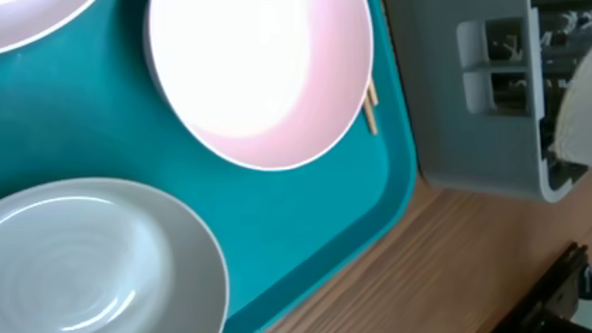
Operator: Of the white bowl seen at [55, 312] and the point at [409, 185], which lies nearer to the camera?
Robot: The white bowl seen at [55, 312], it seems.
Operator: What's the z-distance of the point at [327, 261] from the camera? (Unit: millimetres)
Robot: I'd estimate 308 millimeters.
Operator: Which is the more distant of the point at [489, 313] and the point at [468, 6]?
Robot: The point at [489, 313] sits farther back.
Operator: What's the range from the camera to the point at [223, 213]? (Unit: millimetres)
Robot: 272 millimeters.
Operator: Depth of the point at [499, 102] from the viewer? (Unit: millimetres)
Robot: The camera is 292 millimeters from the point at [499, 102].
